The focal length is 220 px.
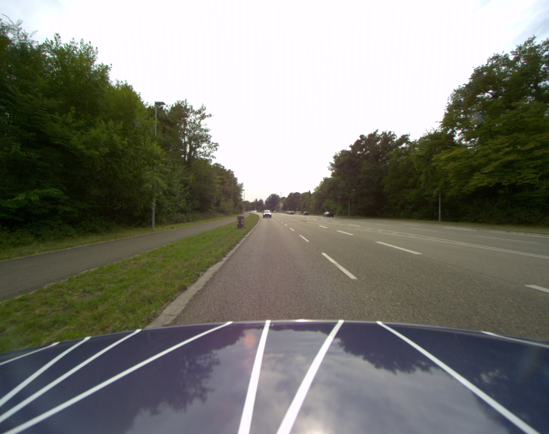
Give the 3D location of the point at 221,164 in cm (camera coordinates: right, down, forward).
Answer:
(-1967, -1936, 7820)

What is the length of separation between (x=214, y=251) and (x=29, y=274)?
503 centimetres

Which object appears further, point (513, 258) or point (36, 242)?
point (36, 242)

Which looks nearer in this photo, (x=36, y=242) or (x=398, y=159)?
(x=36, y=242)

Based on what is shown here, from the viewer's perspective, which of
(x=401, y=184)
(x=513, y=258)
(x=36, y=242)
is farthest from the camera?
(x=401, y=184)

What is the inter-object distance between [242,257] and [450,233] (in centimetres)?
1587

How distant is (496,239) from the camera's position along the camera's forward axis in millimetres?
12295

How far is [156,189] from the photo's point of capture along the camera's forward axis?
52.6ft

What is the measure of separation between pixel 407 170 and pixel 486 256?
1358 inches

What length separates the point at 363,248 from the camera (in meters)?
9.42

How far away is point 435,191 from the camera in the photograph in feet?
94.5

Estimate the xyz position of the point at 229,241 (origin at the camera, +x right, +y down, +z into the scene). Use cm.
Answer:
(-237, 125, 1110)

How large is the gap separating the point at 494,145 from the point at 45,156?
32.1m

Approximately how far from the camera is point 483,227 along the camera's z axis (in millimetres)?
20184

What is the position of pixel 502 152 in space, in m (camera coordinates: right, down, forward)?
(20.89, -5.95, 20.30)

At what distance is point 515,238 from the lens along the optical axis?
42.2ft

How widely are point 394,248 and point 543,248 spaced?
627 centimetres

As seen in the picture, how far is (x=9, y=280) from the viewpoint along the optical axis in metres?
4.86

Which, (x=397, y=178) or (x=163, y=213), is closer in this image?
(x=163, y=213)

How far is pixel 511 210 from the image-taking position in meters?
20.7

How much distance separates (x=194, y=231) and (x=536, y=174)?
28116 millimetres

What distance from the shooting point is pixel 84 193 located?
10.9 metres

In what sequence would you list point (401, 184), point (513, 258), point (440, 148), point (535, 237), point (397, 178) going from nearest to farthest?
point (513, 258), point (535, 237), point (440, 148), point (401, 184), point (397, 178)
